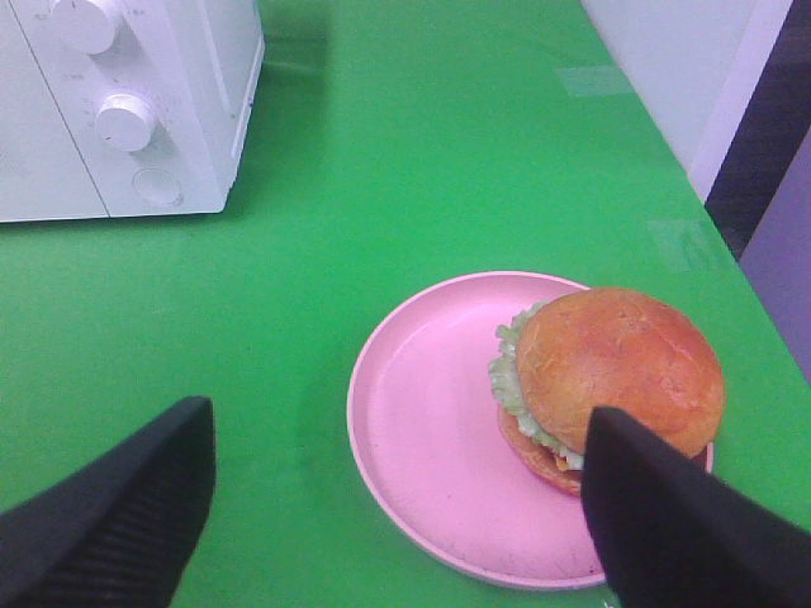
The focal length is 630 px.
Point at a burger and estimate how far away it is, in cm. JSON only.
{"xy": [608, 373], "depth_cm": 31.2}
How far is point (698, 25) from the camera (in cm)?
53.6
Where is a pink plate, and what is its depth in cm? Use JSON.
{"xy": [430, 431], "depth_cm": 39.4}
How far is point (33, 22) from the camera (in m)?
0.396
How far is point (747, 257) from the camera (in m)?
1.252
